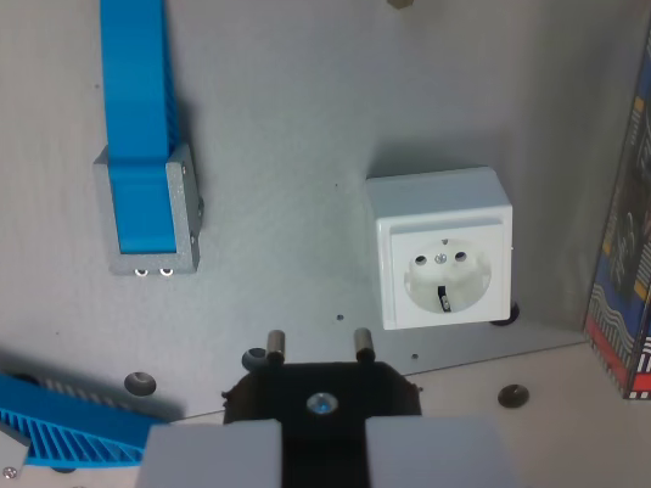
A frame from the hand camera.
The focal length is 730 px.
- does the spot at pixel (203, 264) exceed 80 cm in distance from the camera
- no
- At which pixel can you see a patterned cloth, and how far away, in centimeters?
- not visible
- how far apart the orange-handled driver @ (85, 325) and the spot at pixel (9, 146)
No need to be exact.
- not in the image
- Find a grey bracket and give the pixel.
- (183, 211)
